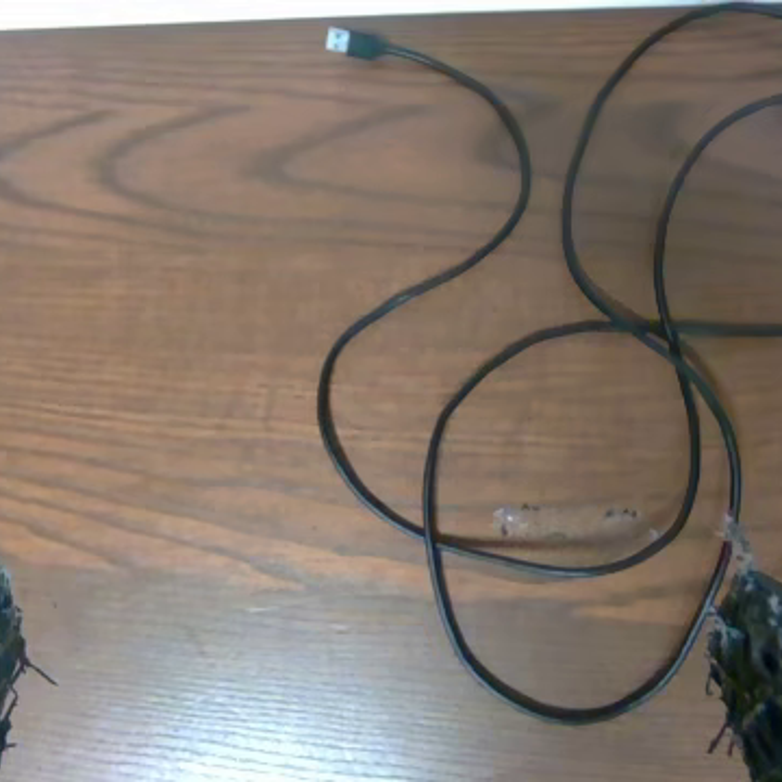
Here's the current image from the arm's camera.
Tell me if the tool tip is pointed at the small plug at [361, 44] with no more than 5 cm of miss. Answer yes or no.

no

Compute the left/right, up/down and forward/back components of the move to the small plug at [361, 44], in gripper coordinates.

right 0.6 cm; up 8.4 cm; forward 40.1 cm

